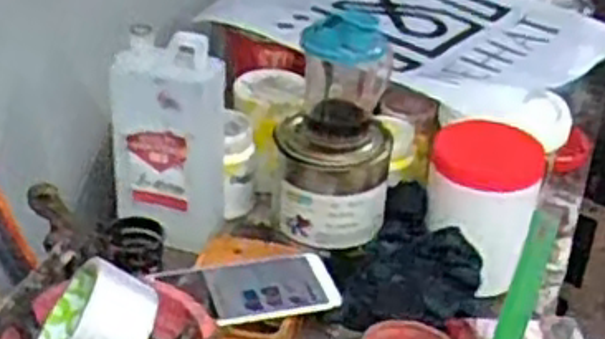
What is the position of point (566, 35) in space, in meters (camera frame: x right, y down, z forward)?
(0.296, -0.150, 1.118)

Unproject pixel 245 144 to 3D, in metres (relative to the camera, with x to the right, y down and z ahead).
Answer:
(-0.058, -0.025, 1.001)

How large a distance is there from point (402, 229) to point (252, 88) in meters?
0.241

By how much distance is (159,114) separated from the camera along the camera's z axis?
902 millimetres

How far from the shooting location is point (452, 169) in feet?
2.945

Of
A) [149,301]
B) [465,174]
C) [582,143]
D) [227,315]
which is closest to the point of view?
[149,301]

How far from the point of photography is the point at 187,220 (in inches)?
38.23

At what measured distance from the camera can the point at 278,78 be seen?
105.3cm

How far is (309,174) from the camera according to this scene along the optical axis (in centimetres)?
88.5

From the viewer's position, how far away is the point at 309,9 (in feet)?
3.775

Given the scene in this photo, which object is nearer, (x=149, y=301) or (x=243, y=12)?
(x=149, y=301)

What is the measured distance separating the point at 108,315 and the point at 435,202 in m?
0.358

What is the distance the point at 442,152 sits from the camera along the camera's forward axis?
0.897 meters

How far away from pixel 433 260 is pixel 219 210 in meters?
0.227

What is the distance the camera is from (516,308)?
592mm

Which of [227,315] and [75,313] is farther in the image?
[227,315]

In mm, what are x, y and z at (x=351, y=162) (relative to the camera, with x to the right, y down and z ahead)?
(44, -6, 883)

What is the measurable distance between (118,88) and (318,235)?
23.0cm

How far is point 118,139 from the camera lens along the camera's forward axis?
3.085ft

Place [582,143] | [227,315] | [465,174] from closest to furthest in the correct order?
[227,315], [465,174], [582,143]

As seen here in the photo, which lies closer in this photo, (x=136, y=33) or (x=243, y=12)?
(x=136, y=33)

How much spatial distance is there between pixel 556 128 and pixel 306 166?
0.858 feet
